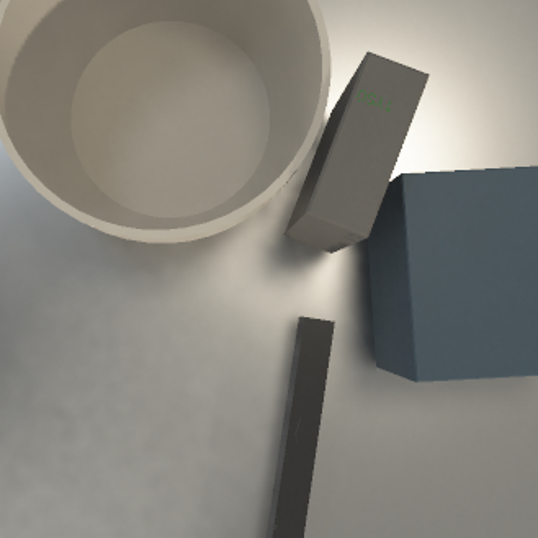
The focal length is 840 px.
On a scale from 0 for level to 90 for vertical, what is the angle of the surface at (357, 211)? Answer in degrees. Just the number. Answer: 0
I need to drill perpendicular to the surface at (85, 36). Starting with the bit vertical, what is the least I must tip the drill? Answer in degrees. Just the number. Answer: 71
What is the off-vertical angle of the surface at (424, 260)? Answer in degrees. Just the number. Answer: 90
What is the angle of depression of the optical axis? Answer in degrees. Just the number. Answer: 86
